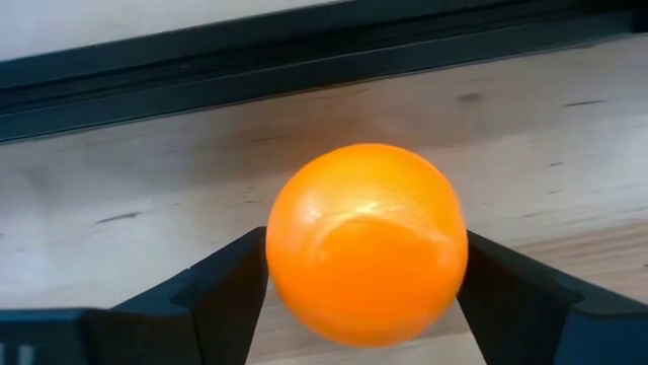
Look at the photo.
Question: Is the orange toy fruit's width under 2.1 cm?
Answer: Nope

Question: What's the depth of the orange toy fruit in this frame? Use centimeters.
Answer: Roughly 7.2 cm.

